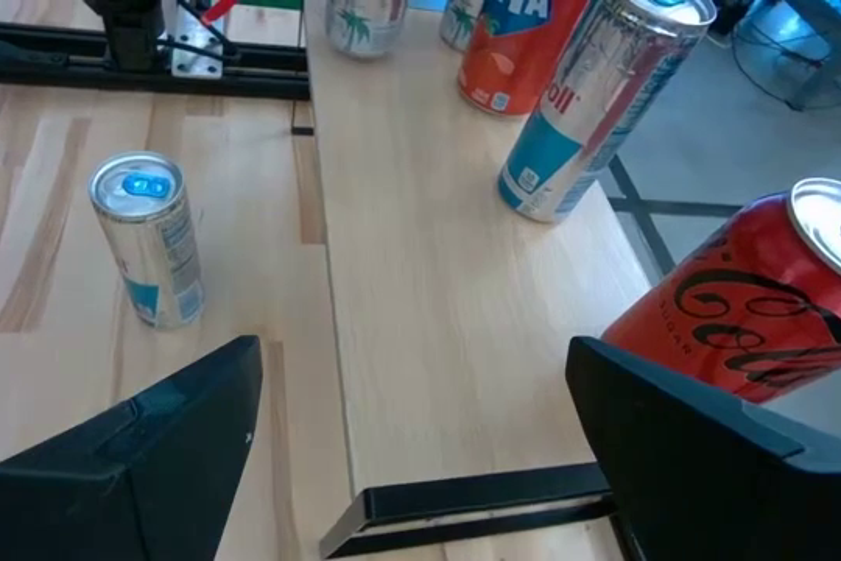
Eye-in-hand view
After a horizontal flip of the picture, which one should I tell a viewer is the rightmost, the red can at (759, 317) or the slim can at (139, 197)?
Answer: the slim can
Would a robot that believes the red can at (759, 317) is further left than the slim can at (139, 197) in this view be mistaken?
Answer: yes
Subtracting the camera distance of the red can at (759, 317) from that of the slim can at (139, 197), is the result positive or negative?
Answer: positive
